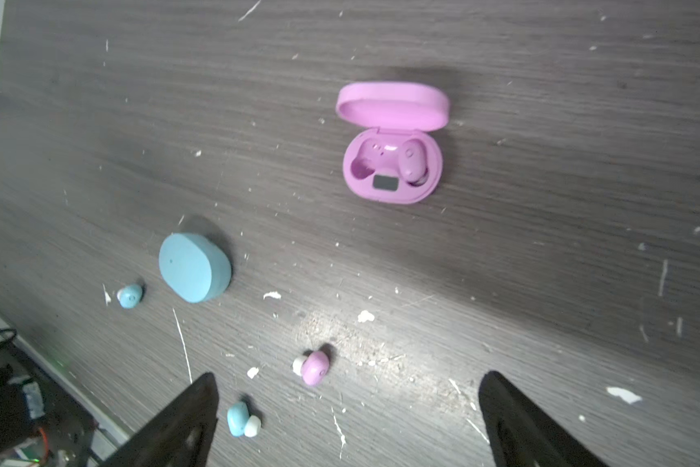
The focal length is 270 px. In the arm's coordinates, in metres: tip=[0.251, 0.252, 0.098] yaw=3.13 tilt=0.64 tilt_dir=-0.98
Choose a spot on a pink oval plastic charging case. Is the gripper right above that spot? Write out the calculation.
Pink oval plastic charging case: pixel (391, 166)
Where the gripper would land: (408, 320)
Error right in the picture ≈ -0.006 m
Error up in the picture ≈ 0.089 m
Picture right, in the arm's axes = (cos(yaw), sin(yaw)) = (cos(3.13), sin(3.13)) = (-1.000, 0.012)
Picture up, in the arm's axes = (-sin(yaw), cos(yaw)) = (-0.012, -1.000)
Move = error right × picture right + error up × picture up = -0.006 × (-1.000, 0.012) + 0.089 × (-0.012, -1.000) = (0.005, -0.089) m
New position = tip + move = (0.251, 0.252) + (0.005, -0.089) = (0.256, 0.163) m
Length of the move = √(0.005² + (-0.089)²) = 0.089 m
Lined up (within 0.02 m)? 0.089 ≥ 0.02, so no
